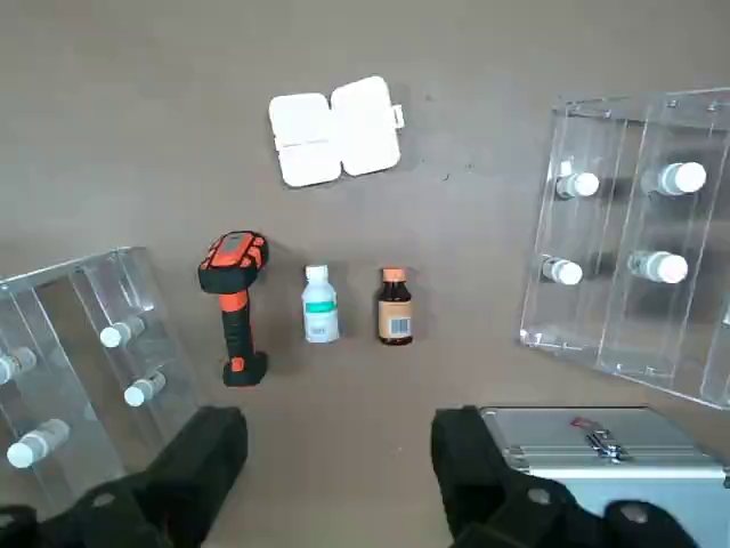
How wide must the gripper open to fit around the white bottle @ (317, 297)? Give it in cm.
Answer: 4.3 centimeters
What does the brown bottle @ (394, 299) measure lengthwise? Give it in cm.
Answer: 9.8 centimeters
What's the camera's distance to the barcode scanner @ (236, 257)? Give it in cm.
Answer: 52.7 centimeters
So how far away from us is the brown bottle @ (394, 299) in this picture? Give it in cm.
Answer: 56.4 centimeters
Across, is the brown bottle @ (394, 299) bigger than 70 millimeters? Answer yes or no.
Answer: No
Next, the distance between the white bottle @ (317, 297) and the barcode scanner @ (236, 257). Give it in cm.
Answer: 11.1 centimeters
